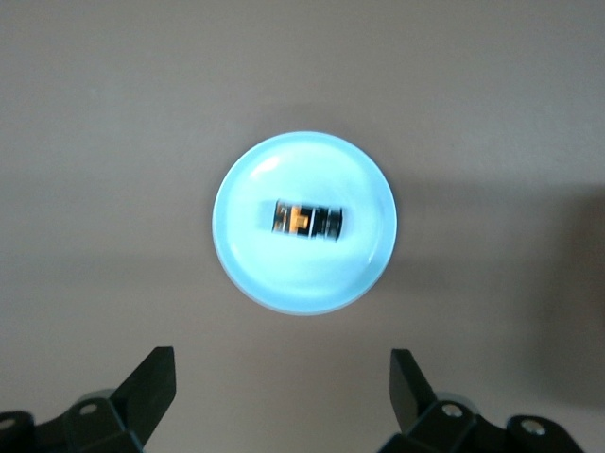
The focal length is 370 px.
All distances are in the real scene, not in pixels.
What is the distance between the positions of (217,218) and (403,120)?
0.697 feet

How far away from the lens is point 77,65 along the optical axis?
0.364 m

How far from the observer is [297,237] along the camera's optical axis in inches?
15.16

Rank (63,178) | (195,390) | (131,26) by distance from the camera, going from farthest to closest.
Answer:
(195,390) → (63,178) → (131,26)

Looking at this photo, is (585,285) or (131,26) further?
(585,285)

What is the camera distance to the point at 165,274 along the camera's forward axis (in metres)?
0.401

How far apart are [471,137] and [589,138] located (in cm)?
12.1

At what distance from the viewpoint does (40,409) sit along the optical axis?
0.432 metres

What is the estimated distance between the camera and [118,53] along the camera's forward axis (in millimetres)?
361

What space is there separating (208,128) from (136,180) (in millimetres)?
94

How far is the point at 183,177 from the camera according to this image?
1.255 ft

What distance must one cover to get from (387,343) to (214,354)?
0.647ft

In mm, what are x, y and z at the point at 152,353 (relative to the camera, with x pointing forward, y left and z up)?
(142, 60, -48)

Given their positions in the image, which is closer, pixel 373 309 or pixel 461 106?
pixel 461 106

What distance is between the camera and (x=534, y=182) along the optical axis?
1.244 ft

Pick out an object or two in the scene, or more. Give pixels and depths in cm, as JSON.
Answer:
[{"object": "plate", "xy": [255, 274], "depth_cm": 39.2}, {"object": "switch", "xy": [307, 220], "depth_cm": 35.2}]

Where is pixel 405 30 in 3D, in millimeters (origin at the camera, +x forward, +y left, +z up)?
(355, -97, 195)

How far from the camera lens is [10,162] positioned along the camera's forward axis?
0.382 m
